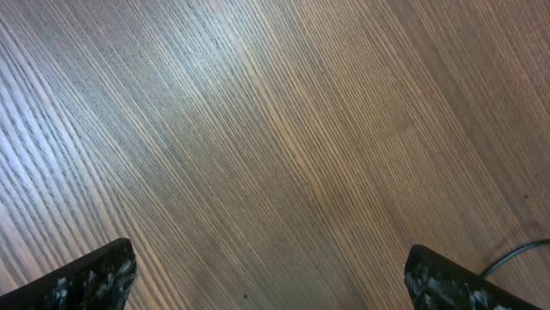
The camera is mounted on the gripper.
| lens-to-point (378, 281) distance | 23 centimetres |
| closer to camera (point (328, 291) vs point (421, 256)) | point (421, 256) |
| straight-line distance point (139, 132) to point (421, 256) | 19 centimetres |
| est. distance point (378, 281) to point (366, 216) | 6 centimetres |
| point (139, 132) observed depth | 21 centimetres |
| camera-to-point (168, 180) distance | 21 centimetres |
